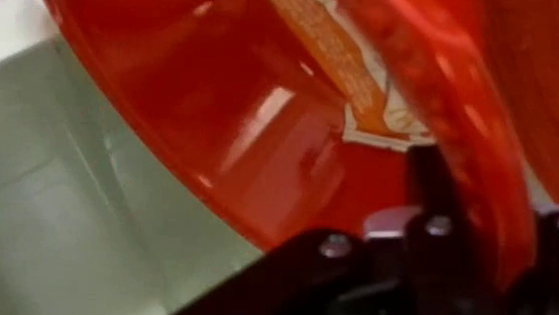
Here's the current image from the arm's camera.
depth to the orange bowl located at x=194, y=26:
22.3 cm
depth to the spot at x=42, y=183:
65.8 cm
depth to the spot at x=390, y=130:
20.2 cm
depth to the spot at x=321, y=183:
22.0 cm
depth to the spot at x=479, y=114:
11.1 cm
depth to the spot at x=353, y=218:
21.2 cm
